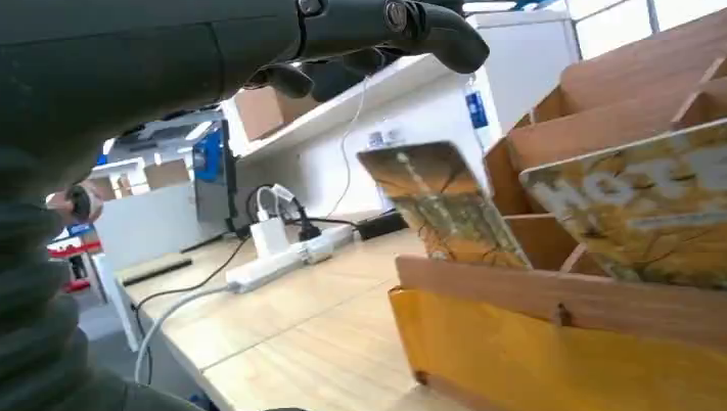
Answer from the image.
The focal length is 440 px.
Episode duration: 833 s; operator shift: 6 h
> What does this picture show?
A dark robotic hand reaches over a light wooden desk with a power strip and a wooden organizer holding picture cards.
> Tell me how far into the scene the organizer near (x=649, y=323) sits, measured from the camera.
11 centimetres
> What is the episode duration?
833 s
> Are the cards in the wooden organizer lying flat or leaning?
Leaning at an angle
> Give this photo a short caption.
Robot hand near a wooden card organizer
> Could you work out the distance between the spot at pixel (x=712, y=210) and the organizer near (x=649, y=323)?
4 centimetres
